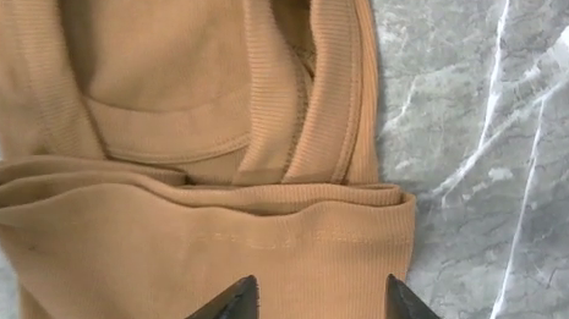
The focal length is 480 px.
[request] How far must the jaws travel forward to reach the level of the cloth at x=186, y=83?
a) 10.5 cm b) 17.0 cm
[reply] a
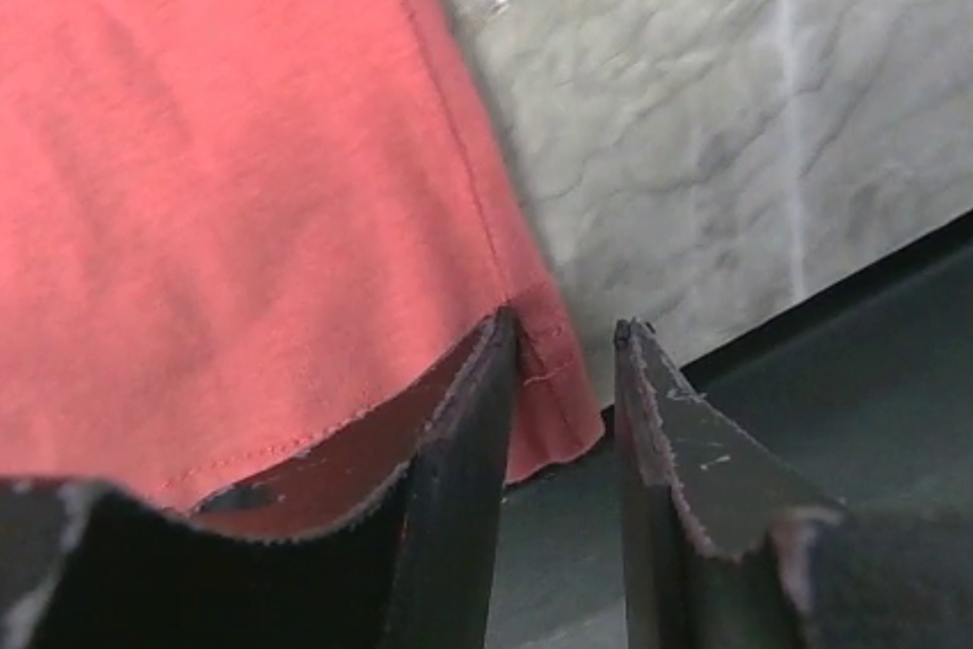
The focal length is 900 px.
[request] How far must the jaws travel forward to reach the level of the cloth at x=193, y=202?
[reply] 1.1 cm
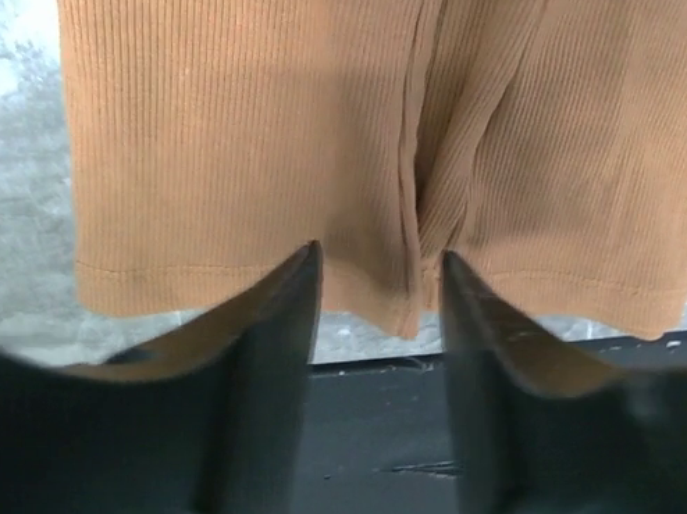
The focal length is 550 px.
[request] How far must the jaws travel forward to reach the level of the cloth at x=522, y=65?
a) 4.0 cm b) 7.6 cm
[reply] a
